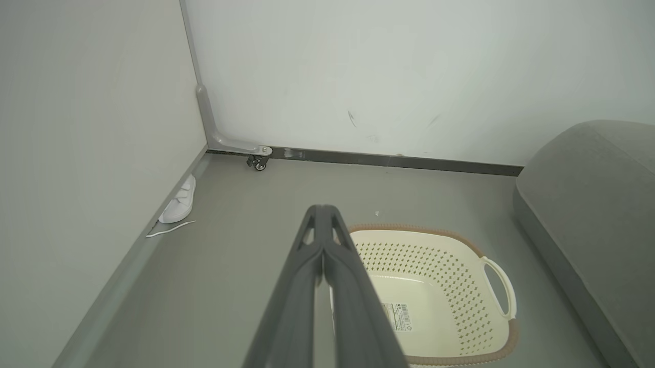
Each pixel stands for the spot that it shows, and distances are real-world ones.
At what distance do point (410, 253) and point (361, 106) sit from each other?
17.21 inches

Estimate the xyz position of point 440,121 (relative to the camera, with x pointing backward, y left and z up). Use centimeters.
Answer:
(-77.3, -35.1, 17.5)

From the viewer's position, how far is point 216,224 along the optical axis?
0.642 meters

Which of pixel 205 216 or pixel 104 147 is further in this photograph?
pixel 205 216

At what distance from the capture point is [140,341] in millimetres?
431

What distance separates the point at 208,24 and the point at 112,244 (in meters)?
0.535

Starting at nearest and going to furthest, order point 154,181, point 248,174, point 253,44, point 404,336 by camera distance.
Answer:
1. point 404,336
2. point 154,181
3. point 253,44
4. point 248,174

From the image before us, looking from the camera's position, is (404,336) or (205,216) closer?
(404,336)

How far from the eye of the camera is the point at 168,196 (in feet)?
1.918

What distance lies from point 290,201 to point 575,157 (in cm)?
68.5

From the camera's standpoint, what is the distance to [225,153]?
2.840ft

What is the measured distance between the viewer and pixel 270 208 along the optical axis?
2.287 ft

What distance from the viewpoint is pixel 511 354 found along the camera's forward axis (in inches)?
18.22

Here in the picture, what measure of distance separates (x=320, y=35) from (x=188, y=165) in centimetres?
48.4

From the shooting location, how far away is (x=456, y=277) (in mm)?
502

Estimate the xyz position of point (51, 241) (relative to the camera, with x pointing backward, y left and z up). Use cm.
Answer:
(-31.6, 37.3, -8.5)

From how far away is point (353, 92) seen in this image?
0.717 m

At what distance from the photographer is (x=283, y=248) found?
60.4cm

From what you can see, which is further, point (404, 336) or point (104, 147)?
point (404, 336)

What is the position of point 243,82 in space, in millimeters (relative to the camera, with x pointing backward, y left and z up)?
(-697, 235, 270)

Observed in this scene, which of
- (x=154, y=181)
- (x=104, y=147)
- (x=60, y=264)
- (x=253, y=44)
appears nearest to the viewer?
(x=60, y=264)

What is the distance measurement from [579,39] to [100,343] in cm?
125.9

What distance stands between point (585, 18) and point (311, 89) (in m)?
0.712
